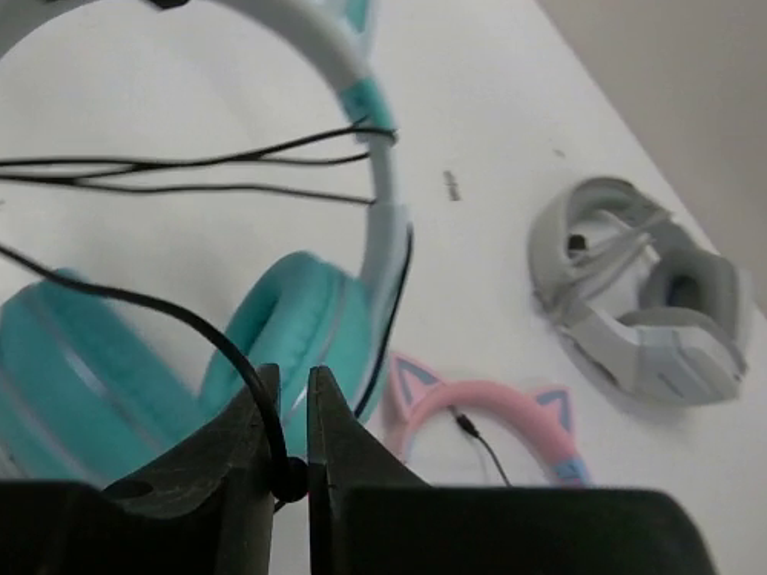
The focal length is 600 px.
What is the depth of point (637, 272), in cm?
61.8
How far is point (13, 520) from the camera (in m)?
0.03
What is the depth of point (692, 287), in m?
0.55
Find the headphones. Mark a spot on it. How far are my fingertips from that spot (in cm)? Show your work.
Where the fingertips would meet: pixel (293, 379), depth ≈ 14.9 cm
Headphones: pixel (674, 351), depth ≈ 47.6 cm
Ahead = object depth - fingertip depth = 47.6 - 14.9 = 32.7 cm
Right of the fingertips ≈ 29.1 cm
Down from the fingertips ≈ 2.0 cm
Distance = sqrt(ahead^2 + right^2 + down^2) = sqrt(32.7^2 + 29.1^2 + 2.0^2) = 43.8 cm
